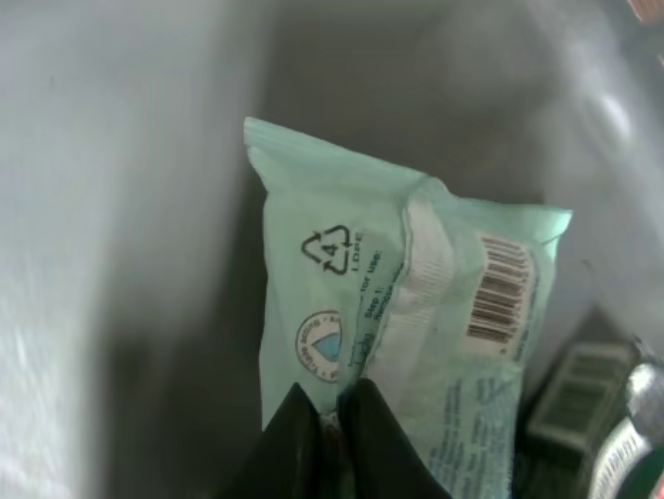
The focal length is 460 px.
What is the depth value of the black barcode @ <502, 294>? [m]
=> 0.106 meters.
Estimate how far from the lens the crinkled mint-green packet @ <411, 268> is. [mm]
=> 99 millimeters.
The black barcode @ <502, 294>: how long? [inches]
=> 0.9 inches.
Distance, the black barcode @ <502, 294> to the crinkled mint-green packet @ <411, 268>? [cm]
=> 2.4 centimeters.
